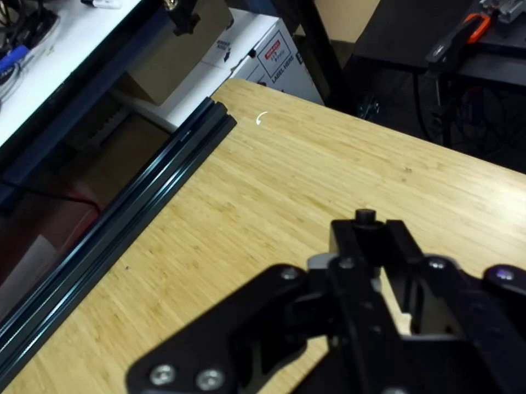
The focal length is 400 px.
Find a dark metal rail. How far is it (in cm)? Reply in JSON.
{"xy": [112, 235], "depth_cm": 56.6}
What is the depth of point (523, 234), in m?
0.384
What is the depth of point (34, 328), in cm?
53.7
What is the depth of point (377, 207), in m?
0.460
